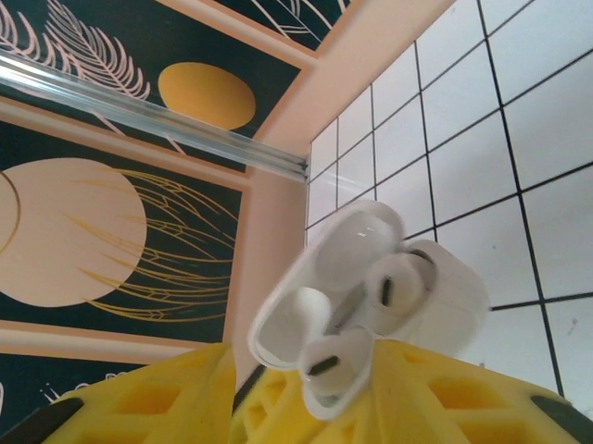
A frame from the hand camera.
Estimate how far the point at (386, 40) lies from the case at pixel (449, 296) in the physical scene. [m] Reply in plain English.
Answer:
About 0.547 meters.
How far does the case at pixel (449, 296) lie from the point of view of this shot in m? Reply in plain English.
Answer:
Maybe 0.094 meters.
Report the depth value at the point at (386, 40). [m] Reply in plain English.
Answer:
About 0.544 meters.
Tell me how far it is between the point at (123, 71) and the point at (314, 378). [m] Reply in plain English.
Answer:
The distance is about 0.683 meters.
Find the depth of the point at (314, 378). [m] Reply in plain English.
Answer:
I'd say 0.099 meters.
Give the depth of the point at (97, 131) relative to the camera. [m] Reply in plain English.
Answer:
I'd say 0.662 meters.
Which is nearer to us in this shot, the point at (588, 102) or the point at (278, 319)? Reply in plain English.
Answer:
The point at (278, 319), I think.
